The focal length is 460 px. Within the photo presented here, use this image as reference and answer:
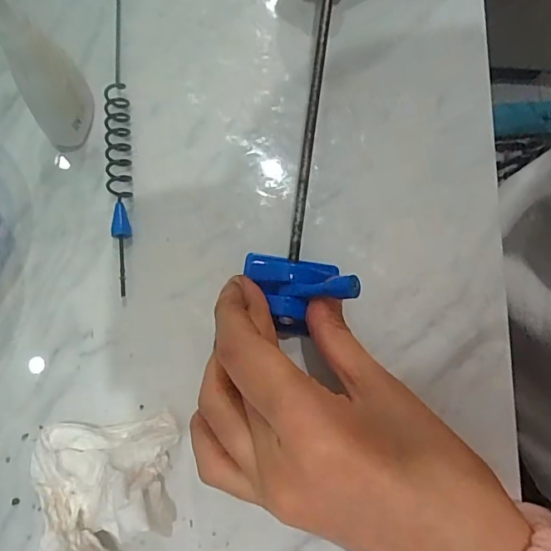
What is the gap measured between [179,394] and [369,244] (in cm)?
11.4

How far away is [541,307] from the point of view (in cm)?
28.8

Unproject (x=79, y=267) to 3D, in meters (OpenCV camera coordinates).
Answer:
(-0.093, -0.004, 0.212)

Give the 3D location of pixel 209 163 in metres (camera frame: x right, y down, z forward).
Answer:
(-0.033, -0.056, 0.229)

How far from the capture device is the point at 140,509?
0.16 meters

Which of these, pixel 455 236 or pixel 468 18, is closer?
pixel 455 236

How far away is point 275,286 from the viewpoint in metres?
0.21

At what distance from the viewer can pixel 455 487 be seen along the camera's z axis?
147 millimetres

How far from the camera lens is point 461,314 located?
0.728 feet

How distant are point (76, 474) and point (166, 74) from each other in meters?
0.20

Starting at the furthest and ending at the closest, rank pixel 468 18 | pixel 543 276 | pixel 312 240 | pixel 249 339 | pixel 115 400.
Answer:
pixel 543 276
pixel 468 18
pixel 312 240
pixel 115 400
pixel 249 339

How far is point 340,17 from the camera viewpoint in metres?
0.25

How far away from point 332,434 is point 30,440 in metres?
0.14

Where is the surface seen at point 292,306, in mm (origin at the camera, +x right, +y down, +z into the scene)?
(7, 14, 202)

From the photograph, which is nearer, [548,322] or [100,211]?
[100,211]

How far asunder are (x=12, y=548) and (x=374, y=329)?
0.601 feet

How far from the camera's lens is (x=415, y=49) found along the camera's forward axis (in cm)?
25.1

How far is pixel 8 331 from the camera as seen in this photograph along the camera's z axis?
0.667 feet

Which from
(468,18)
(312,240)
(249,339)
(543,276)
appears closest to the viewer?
(249,339)

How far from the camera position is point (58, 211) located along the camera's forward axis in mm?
219

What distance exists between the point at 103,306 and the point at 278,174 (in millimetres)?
105

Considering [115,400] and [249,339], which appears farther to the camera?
[115,400]
